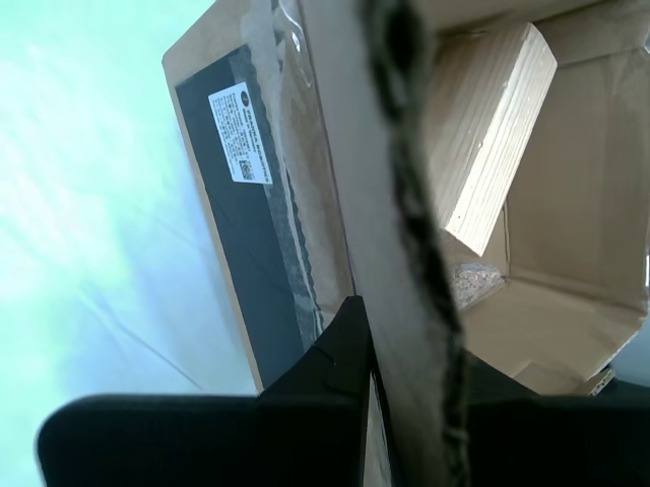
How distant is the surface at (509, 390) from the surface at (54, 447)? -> 2.2 inches
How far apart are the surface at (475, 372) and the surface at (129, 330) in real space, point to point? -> 8.5 inches
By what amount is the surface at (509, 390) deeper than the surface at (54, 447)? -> 1.0 inches
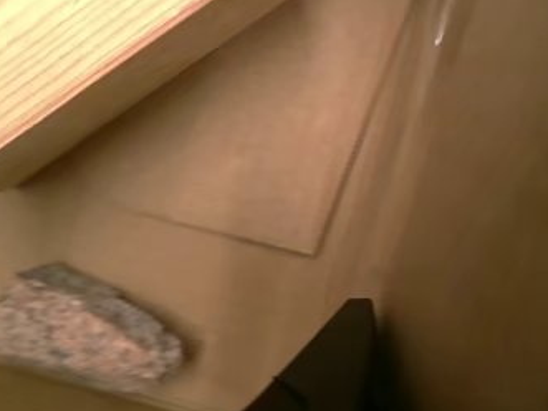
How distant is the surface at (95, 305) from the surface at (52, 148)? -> 2.1 inches
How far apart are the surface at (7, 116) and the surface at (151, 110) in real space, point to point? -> 2.1 inches
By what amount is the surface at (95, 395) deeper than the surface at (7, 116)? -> 1.8 inches
